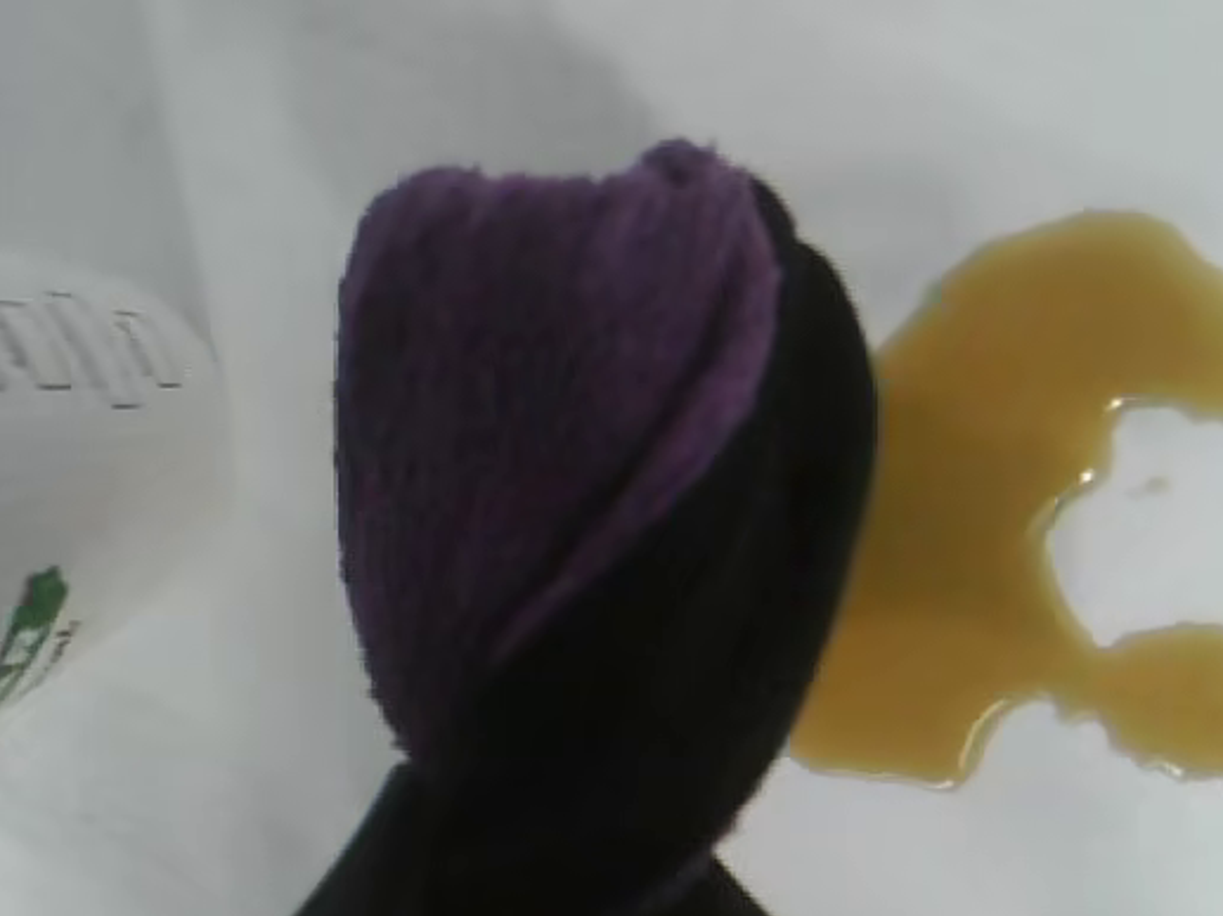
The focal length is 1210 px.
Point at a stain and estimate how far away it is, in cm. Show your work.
Location: (1079, 318)
Edge pixels: (1017, 235), (1017, 701)
Size in pixels = 701 − 235 = 466 px
Real size ≈ 5.8 cm
Depth = focal length × real size / size in pixels = 1210 × 5.8 / 466 = 15.1 cm
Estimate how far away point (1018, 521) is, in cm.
15.2
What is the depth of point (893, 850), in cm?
16.3
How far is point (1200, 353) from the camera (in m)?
0.143
